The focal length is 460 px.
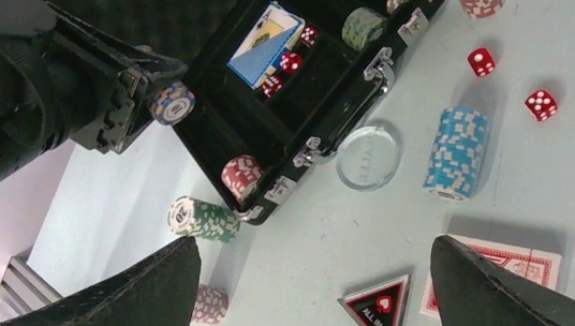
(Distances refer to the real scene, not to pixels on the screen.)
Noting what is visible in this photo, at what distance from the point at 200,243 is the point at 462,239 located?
0.307 m

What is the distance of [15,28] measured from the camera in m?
0.240

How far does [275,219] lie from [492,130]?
0.755 ft

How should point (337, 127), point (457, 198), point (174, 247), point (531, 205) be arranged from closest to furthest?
point (174, 247)
point (531, 205)
point (457, 198)
point (337, 127)

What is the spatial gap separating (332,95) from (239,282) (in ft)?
0.712

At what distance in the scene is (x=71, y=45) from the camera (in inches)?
12.98

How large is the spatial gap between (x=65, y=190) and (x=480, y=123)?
65.2 cm

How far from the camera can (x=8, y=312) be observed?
0.751 meters

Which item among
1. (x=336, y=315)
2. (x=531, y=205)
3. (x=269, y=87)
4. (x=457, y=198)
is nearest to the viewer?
(x=531, y=205)

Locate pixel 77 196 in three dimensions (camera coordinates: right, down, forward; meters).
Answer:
(-0.324, 0.053, 0.732)

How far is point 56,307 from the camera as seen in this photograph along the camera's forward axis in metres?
0.091

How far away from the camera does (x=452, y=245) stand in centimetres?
12.4

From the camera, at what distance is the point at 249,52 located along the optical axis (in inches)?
21.42

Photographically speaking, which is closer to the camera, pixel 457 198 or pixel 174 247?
pixel 174 247

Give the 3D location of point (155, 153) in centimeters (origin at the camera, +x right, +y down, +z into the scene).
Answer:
(-18.0, -1.2, 64.4)

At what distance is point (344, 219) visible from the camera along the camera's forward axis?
43.5 centimetres

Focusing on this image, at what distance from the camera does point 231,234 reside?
50.5cm

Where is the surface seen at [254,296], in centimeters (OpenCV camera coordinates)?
(-3.3, 13.7, 46.9)

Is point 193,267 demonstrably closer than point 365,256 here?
Yes

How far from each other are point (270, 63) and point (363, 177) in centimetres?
17.3

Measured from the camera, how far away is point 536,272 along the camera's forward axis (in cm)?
30.6

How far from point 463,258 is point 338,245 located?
0.321m

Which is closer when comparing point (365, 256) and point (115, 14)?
point (365, 256)
